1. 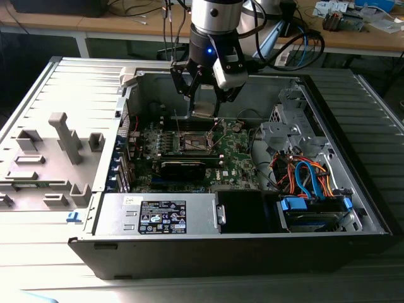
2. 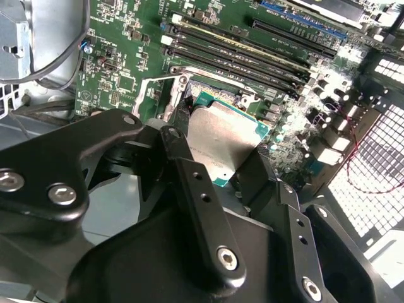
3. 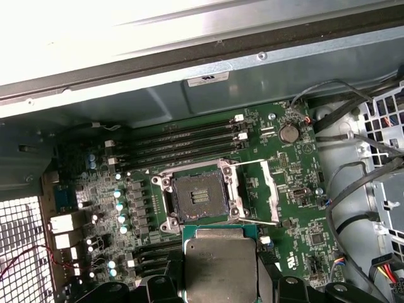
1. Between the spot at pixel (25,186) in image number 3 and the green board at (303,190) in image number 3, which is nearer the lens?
That's the spot at pixel (25,186) in image number 3.
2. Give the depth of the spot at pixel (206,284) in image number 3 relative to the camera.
Maybe 13.9 cm.
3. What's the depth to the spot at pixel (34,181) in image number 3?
The depth is 24.0 cm.
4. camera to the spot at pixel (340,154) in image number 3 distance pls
I'd say 29.7 cm.
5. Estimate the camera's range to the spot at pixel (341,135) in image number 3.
Close to 29.8 cm.
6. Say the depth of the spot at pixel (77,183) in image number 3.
That's 29.3 cm.
